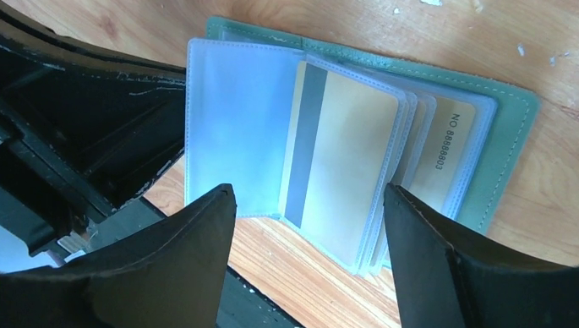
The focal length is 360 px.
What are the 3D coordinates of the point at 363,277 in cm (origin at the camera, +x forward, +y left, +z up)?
(20.6, -4.3, -6.4)

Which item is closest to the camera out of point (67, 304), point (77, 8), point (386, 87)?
point (67, 304)

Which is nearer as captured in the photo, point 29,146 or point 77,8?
point 29,146

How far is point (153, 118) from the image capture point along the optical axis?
160 mm

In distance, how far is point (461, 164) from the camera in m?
0.146

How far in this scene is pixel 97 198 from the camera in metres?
0.148

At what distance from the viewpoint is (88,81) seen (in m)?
0.138

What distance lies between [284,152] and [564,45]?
12.3cm

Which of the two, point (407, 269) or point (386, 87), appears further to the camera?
point (386, 87)

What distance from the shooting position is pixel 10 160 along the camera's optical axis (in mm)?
128

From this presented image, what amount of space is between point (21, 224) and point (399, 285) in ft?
0.429

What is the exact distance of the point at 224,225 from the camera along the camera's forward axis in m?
0.134

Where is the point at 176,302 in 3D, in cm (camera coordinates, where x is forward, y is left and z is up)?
(8.9, 2.7, -3.3)

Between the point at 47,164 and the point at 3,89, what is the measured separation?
0.028 m

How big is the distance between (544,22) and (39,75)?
176mm

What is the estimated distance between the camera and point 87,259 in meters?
0.079

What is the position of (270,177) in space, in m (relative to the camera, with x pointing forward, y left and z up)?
(0.187, 0.010, -0.007)

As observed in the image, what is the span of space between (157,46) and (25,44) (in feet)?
0.349

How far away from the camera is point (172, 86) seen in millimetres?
158

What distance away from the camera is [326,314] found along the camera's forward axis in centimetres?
23.4

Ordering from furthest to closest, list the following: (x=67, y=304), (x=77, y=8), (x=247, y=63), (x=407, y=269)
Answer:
(x=77, y=8)
(x=247, y=63)
(x=407, y=269)
(x=67, y=304)

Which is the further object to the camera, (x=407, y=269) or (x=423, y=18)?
(x=423, y=18)

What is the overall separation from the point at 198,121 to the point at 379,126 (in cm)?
7.8
